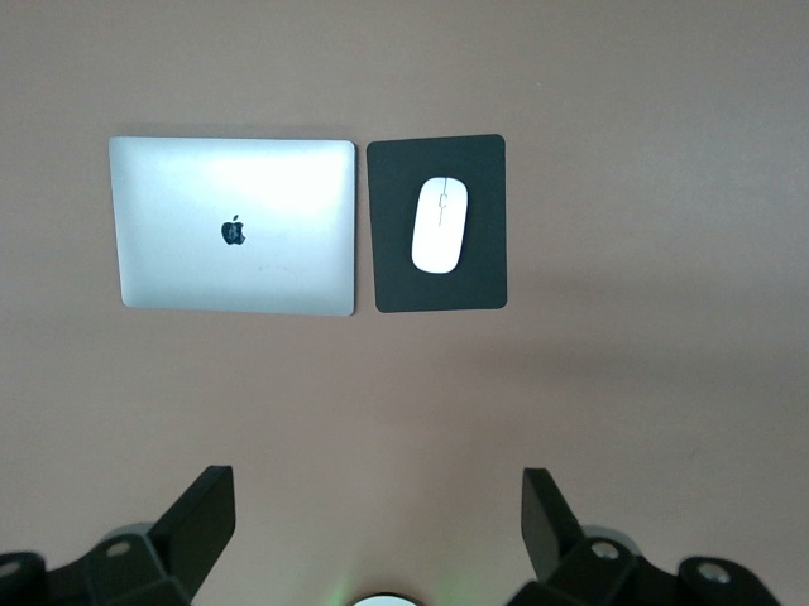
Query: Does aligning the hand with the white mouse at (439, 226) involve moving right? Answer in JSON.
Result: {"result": true}
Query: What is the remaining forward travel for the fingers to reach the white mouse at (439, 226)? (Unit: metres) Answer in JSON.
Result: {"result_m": 0.430}
